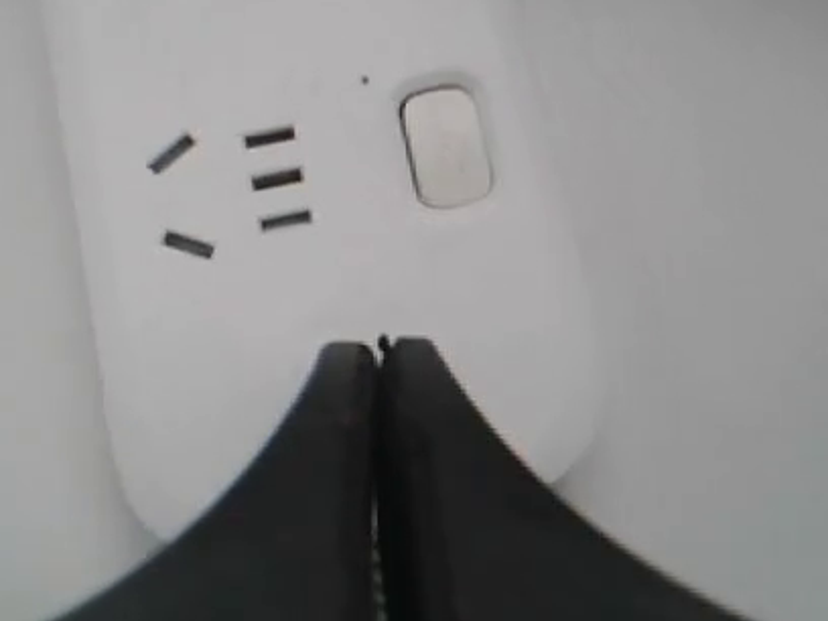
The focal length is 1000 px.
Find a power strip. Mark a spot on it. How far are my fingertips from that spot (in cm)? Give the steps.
Where the fingertips would meet: at (383, 455), depth ≈ 12.0 cm
Power strip: at (307, 153), depth ≈ 14.4 cm
Ahead = object depth − fingertip depth = 14.4 − 12.0 = 2.4 cm
Right of the fingertips ≈ -1.1 cm
Down from the fingertips ≈ -3.7 cm
Distance = √(ahead² + right² + down²) = √(2.4² + (-1.1)² + (-3.7)²) = 4.5 cm
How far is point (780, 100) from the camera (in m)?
0.168
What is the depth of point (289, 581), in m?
0.067
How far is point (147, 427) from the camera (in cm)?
13.7
